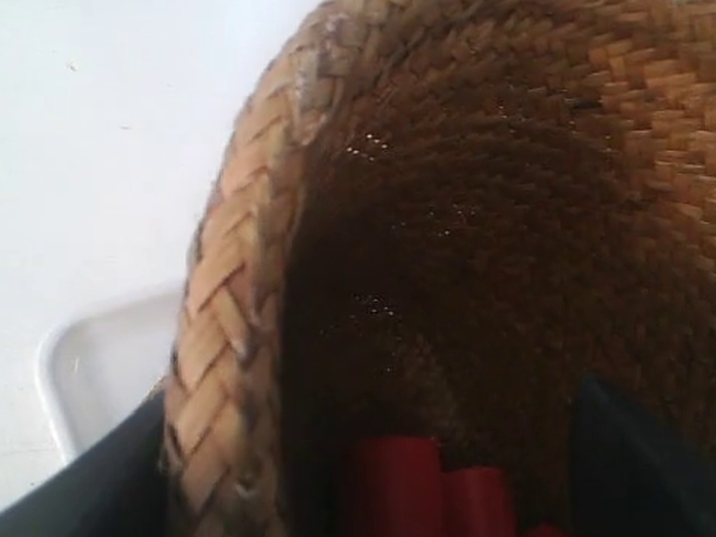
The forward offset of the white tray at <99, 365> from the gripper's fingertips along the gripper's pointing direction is 20.6 cm.
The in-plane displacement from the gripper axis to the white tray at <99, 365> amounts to 13.3 cm to the left and 11.0 cm down.
